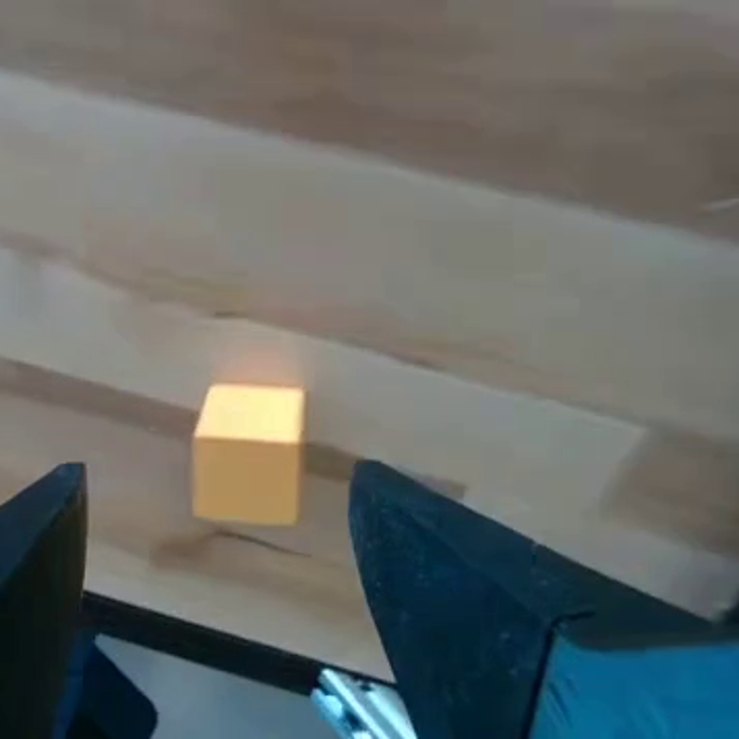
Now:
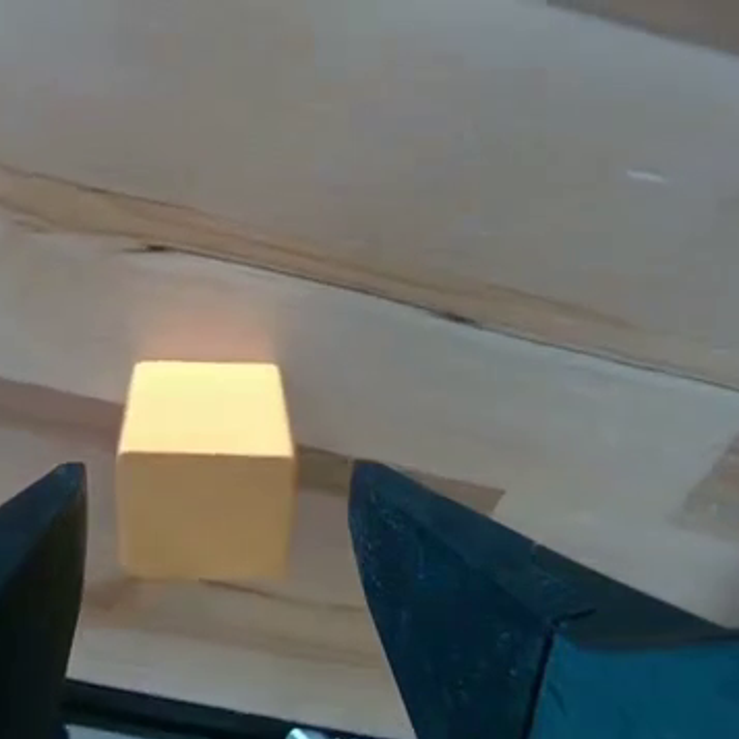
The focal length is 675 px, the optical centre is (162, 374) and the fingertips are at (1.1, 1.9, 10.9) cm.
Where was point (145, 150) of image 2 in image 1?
[223, 257]
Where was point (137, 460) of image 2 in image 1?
[202, 438]
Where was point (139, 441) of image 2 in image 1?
[207, 431]
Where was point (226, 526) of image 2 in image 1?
[255, 482]
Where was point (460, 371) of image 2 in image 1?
[428, 398]
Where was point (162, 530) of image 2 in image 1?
[217, 483]
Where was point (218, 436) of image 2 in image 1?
[258, 431]
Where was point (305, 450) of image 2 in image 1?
[316, 444]
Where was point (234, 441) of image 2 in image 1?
[262, 430]
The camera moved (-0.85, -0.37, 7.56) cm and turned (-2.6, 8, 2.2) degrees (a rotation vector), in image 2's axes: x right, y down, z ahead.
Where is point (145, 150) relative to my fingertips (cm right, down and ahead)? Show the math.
In image 1: (223, 257)
Lens distortion: small
Without the rotation = (223, 257) rotated by (2.6, -8, -2.2) degrees = (124, 225)
Shift in y = 225 − 150 = 75 px
Pixels from centre = 225 − 374 = -149 px
Depth = (focal length × move down − pixels from centre × move ahead) / shift = (675 × (-0.37) − (-149) × 7.56) / 75 = (-249.75 − (-1126.44)) / 75 = 876.69 / 75 = 11.7 cm
Right of the camera = (x − centre x) × depth / focal length = (145 − 162) × 11.7 / 675 = -0.3 cm
Down from the camera = (y − centre y) × depth / focal length = (150 − 374) × 11.7 / 675 = -3.9 cm
From the fingertips = (right, down, depth) − fingertips = (-0.3, -3.9, 11.7) − (1.1, 1.9, 10.9) = (-1.4, -5.8, 0.8) cm
If I closed now, would that point be between the fingertips? no
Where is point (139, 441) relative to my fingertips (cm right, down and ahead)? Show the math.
In image 1: (207, 431)
Lens distortion: small
Without the rotation = (207, 431) rotated by (2.6, -8, -2.2) degrees = (114, 400)
Shift in y = 400 − 441 = -41 px
Pixels from centre = 400 − 374 = 26 px
Depth = (focal length × move down − pixels from centre × move ahead) / shift = (675 × (-0.37) − 26 × 7.56) / (-41) = (-249.75 − 196.56) / (-41) = -446.31 / (-41) = 10.9 cm
Right of the camera = (x − centre x) × depth / focal length = (139 − 162) × 10.9 / 675 = -0.4 cm
Down from the camera = (y − centre y) × depth / focal length = (441 − 374) × 10.9 / 675 = 1.1 cm
From the fingertips = (right, down, depth) − fingertips = (-0.4, 1.1, 10.9) − (1.1, 1.9, 10.9) = (-1.5, -0.8, 0.0) cm
If I closed now, would that point be between the fingertips? yes
